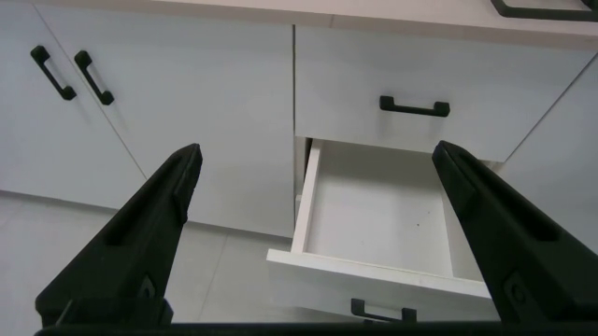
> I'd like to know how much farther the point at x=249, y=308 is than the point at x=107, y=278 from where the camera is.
About 0.809 metres
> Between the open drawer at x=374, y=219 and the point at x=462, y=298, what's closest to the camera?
The point at x=462, y=298
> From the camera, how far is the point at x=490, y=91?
About 0.446 metres
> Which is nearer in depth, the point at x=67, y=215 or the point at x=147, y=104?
The point at x=147, y=104
